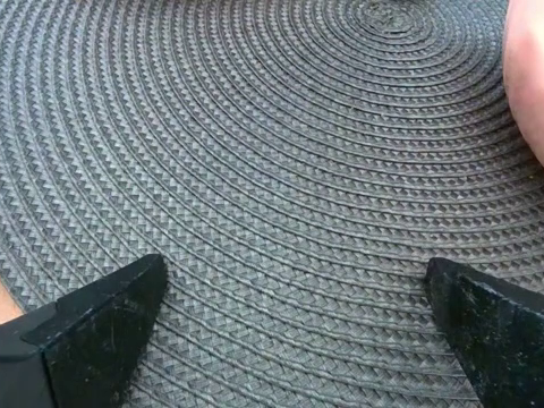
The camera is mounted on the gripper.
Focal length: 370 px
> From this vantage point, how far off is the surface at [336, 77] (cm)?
Somewhere near 16.0 centimetres.
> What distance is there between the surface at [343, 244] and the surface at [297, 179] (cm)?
About 2.9 centimetres, straight-line.
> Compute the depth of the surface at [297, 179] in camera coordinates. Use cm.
About 13.3 centimetres from the camera.
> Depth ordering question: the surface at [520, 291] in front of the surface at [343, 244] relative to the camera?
yes
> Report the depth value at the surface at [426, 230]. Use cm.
Looks like 12.7 centimetres.
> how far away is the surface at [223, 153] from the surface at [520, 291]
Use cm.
Looks like 9.7 centimetres.
